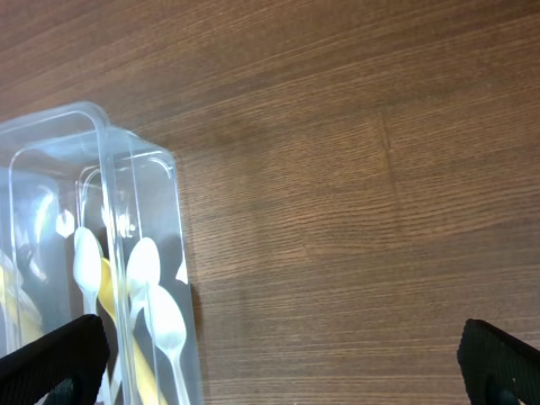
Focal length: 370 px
Tell me: left or right, which way does the white spoon at (164, 318) have to move in this photo to be in line with the gripper?
=> right
Hey, is the yellow spoon at (144, 375) more than 8 inches away from the gripper's fingertips if you measure in a straight line? Return a boolean.
=> True
